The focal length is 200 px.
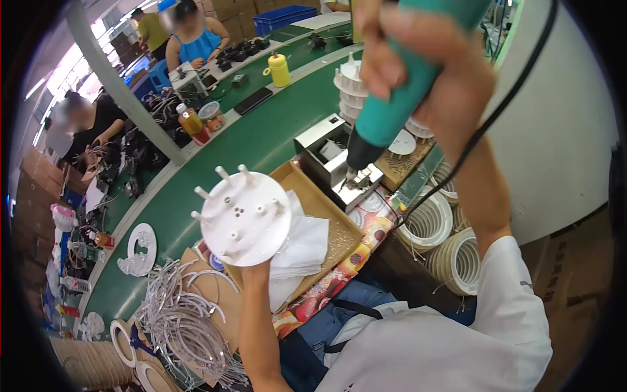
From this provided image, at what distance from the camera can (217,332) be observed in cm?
37.9

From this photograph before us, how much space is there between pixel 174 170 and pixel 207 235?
0.587 metres

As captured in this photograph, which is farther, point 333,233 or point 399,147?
point 399,147

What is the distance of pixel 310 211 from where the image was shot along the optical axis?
516 millimetres

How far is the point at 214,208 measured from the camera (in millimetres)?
206

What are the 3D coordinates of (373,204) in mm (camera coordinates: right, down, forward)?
(149, 32, 520)

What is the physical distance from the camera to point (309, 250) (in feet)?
1.465

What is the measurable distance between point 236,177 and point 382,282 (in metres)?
1.165

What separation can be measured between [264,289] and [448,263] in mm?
525

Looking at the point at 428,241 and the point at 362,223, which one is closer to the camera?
the point at 362,223

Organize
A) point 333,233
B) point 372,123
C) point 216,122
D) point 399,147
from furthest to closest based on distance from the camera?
point 216,122 → point 399,147 → point 333,233 → point 372,123

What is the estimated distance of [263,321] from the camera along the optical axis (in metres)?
0.261

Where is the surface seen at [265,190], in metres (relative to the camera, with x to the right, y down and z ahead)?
(-0.057, -0.003, 0.216)

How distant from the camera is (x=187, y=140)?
25.46 inches

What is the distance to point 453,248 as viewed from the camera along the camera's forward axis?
0.491 m

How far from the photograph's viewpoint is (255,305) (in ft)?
0.825

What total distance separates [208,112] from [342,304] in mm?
768

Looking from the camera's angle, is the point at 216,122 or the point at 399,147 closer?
the point at 399,147

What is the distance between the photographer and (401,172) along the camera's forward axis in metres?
0.550

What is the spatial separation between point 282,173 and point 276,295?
31.5 centimetres

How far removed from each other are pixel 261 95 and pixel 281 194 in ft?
2.150

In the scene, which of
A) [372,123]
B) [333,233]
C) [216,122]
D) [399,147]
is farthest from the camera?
[216,122]

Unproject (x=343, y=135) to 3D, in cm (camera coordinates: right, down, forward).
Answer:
(6.6, -14.7, 50.2)
